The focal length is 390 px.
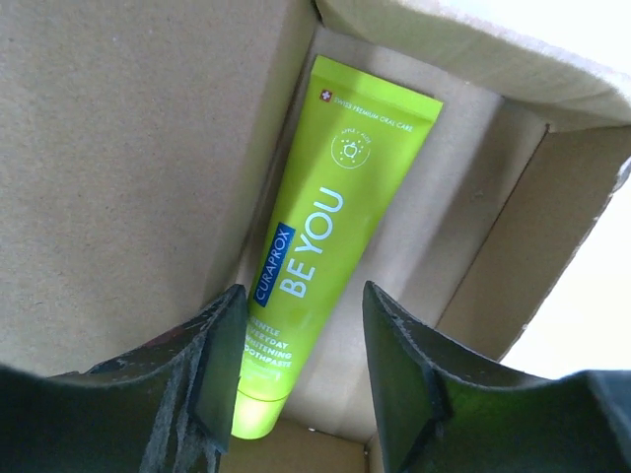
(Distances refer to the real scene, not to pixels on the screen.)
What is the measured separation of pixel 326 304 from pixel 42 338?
140 millimetres

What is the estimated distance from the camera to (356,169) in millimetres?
125

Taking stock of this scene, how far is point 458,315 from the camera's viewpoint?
15.4 centimetres

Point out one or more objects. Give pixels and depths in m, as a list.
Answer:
- lime-green toothpaste tube (320, 227): 0.136 m

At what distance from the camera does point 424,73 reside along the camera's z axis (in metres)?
0.134

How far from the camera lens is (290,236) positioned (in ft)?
0.451

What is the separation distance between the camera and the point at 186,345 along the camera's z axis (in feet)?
0.285

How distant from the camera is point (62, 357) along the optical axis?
0.186 meters

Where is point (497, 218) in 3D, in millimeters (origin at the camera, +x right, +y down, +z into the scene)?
(71, -8, 151)

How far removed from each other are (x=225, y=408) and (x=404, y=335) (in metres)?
0.056

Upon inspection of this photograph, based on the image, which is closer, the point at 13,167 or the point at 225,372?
the point at 225,372

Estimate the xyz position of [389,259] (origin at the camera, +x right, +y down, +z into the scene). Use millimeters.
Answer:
(31, 8, 161)

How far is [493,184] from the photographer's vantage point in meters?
0.147

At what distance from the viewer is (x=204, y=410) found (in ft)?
0.287

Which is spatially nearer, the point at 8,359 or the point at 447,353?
the point at 447,353

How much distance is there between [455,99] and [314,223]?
0.067 m

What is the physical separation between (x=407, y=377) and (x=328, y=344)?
4.09 inches

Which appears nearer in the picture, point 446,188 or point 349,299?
point 446,188
